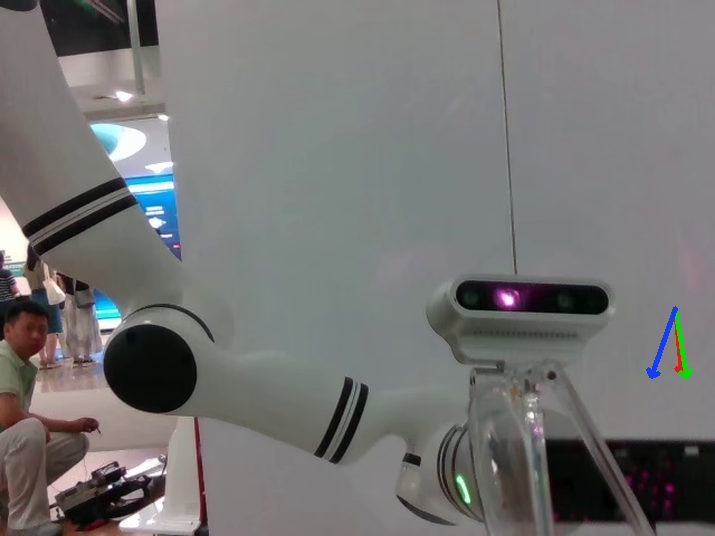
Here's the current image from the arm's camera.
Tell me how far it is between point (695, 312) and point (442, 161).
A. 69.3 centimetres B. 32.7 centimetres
B. 32.7 centimetres

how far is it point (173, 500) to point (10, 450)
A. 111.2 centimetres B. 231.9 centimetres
A. 111.2 centimetres

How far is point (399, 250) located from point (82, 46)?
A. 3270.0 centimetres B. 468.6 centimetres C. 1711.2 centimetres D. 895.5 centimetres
B. 468.6 centimetres

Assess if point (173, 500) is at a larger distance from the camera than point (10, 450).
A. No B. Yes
A. No

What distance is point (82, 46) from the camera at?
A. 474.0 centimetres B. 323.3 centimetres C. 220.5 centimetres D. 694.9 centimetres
A. 474.0 centimetres

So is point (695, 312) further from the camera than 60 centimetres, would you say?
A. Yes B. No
A. Yes

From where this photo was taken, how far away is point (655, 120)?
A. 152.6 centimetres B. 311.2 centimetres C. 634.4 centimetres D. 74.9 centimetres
D. 74.9 centimetres

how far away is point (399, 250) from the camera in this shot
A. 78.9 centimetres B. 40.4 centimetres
A. 78.9 centimetres

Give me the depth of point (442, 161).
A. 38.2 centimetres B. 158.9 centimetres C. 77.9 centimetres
C. 77.9 centimetres

